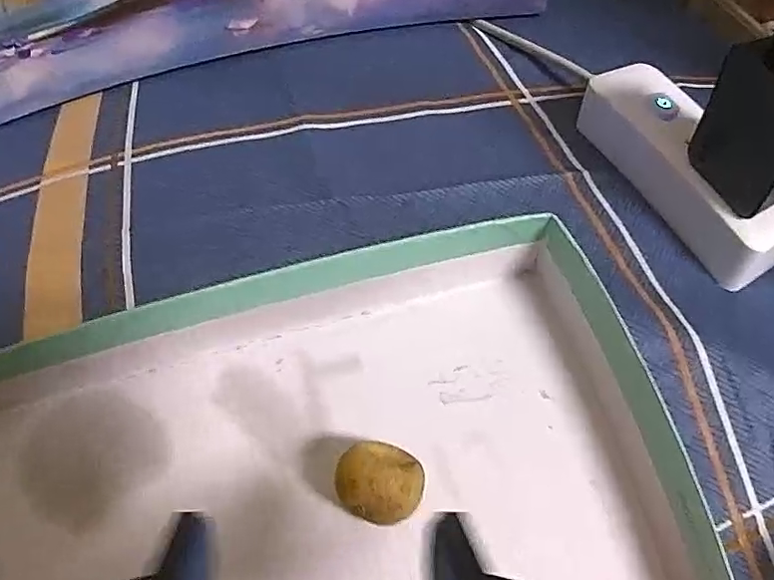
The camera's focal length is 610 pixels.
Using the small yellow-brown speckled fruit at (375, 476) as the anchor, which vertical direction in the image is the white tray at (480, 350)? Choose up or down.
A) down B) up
B
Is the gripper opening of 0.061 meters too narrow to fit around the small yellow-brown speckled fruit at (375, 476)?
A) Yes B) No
B
